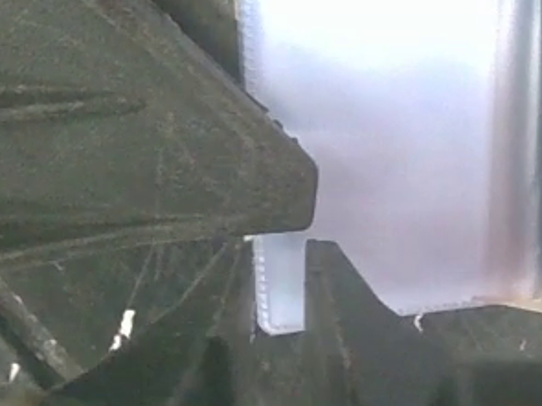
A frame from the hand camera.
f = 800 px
Question: I'd like the distance from the camera to the spot at 267,45. No need to be exact.
Answer: 6 in

Question: Say the depth of the spot at 348,54. No need to be exact.
Answer: 6 in

Question: Which has more distance from the camera: the spot at 296,379 or the spot at 342,351?
Answer: the spot at 296,379

Question: camera to the spot at 147,45 distance pls
No need to be exact.
Answer: 4 in

Question: camera to the spot at 289,158 distance pls
No need to be exact.
Answer: 5 in

Question: How far does the camera sit from the spot at 217,377? No need to be exact.
Answer: 3 in

